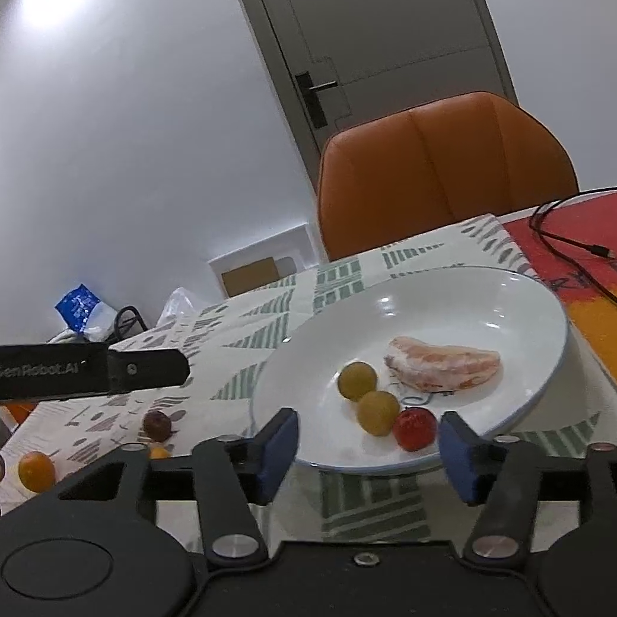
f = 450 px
**Should the pale pink fruit segment go left or right if it is to be horizontally centred in this photo?**
Left

**Across the image, toward the white plate at (483, 308), which way does the yellow fruit at (378, 409) need to go? Left or right?**
Right

**The pale pink fruit segment wider than 1.7 cm? Return a boolean.**
True

**If you start at the yellow fruit at (378, 409) and move toward the white plate at (483, 308) in the picture, do you go down or up?**
Up

